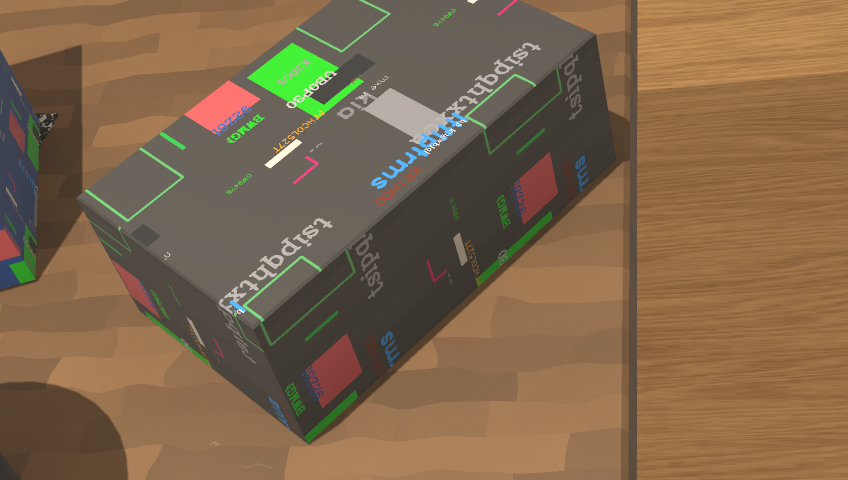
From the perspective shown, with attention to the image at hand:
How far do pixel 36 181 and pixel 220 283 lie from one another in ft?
0.57

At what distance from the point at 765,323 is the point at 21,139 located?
934 millimetres

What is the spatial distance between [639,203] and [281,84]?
1.04 m

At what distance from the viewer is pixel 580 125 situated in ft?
1.60

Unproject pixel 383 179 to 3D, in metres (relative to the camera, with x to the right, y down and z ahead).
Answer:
(-0.013, -0.019, 0.444)

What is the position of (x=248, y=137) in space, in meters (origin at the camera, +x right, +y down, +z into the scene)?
(-0.058, -0.034, 0.471)

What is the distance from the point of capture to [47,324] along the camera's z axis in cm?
51.9

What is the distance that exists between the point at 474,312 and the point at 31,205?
7.46 inches

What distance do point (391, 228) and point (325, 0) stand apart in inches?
8.11

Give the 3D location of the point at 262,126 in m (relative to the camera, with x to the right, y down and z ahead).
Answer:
(-0.054, -0.038, 0.474)

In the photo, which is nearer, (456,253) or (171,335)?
(456,253)

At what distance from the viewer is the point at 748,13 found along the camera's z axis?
65.34 inches

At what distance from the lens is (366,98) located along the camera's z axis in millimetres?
472

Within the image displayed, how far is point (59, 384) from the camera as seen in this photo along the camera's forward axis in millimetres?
498

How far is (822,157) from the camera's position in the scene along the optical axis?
148.3 cm

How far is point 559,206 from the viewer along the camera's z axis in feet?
1.64

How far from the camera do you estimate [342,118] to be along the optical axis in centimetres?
46.8

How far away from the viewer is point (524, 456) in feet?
1.43

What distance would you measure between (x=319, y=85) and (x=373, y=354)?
0.09 metres

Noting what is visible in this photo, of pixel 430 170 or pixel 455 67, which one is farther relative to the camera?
pixel 455 67
